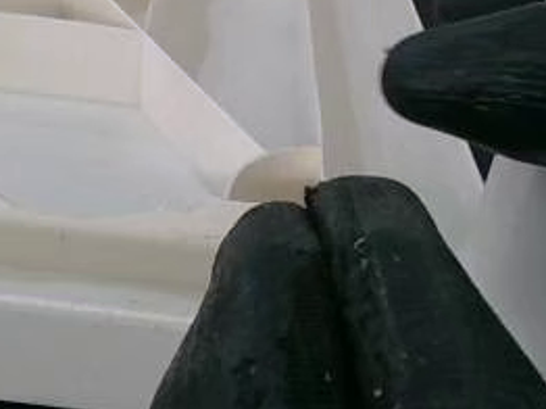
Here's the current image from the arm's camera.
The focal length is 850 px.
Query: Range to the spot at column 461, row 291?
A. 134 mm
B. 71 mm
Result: B
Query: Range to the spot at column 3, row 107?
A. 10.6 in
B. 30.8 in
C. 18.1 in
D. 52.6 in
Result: A
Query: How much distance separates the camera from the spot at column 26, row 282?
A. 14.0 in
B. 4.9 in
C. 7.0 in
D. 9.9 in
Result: C
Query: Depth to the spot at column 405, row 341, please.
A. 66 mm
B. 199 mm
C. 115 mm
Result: A
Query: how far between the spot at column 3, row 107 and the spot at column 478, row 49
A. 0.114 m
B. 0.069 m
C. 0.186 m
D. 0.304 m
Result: C
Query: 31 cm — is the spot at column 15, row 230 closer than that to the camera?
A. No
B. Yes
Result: B
